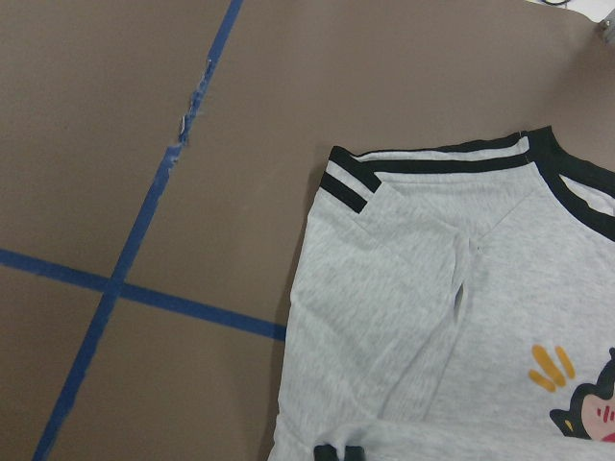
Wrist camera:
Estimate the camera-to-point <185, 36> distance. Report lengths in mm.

381

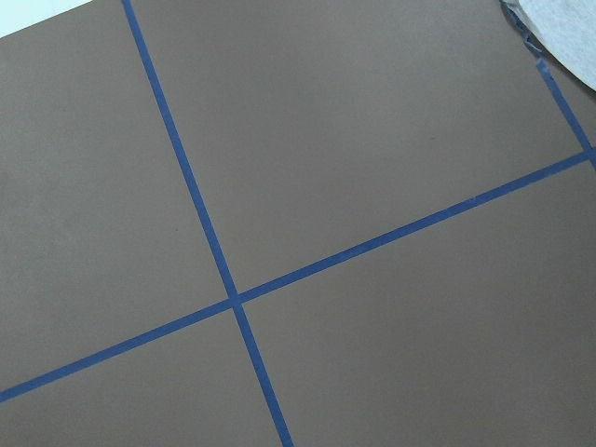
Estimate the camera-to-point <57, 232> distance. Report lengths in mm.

471

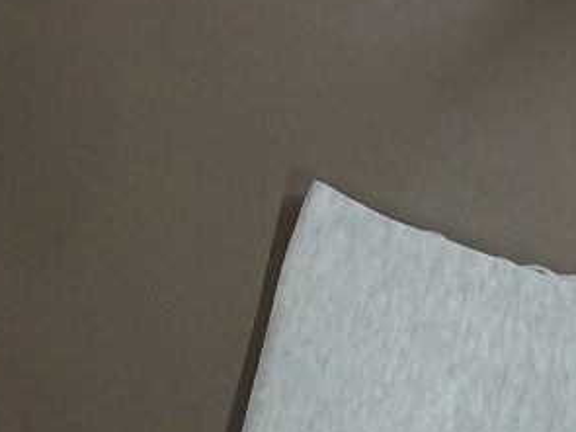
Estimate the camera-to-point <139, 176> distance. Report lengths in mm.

325

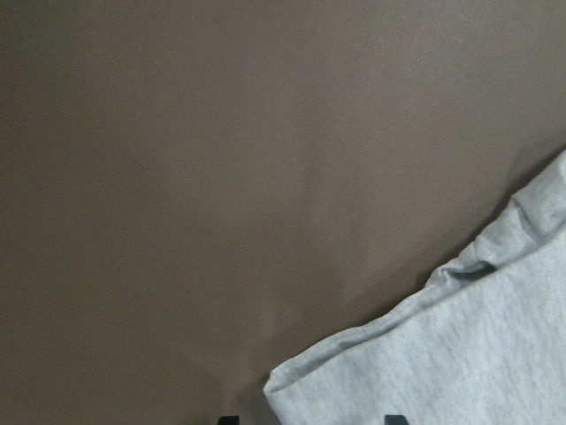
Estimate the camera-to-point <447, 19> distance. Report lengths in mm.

176

